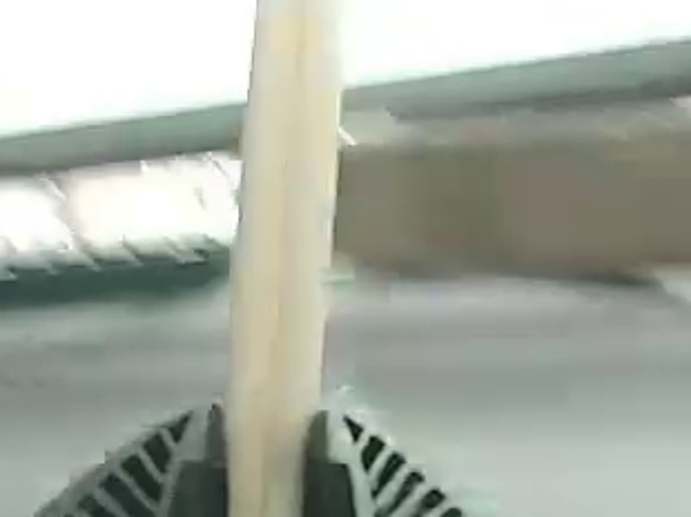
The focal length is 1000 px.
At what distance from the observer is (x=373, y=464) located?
0.116 meters

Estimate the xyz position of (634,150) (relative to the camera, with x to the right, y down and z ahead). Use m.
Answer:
(0.097, -0.036, 0.338)

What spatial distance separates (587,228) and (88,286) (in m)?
0.208

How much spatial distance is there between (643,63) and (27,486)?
1.272ft

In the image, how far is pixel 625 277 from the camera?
0.352 metres

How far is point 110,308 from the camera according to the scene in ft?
1.390

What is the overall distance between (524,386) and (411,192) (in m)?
0.089

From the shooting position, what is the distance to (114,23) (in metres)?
0.695

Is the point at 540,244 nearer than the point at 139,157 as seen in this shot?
Yes

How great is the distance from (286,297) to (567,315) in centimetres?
24.5

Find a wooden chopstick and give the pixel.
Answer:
(288, 99)

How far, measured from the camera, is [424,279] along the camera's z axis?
38.5 cm

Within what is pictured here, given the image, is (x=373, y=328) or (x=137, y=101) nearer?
(x=373, y=328)

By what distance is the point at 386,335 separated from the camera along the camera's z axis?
37.9 centimetres

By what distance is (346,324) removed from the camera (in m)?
0.381

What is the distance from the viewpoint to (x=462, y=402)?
0.404 metres

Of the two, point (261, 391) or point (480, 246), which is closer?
point (261, 391)

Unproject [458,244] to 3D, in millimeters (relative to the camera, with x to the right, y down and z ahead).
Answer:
(42, -5, 376)
